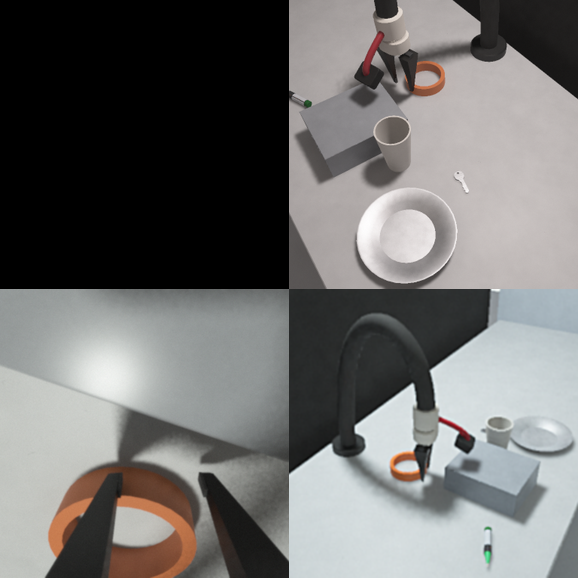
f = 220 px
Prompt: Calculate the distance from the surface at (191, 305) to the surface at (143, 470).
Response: They're about 4.4 inches apart.

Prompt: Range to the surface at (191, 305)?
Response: Looks like 1.4 inches.

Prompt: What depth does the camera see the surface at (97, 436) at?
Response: Around 5.0 inches.

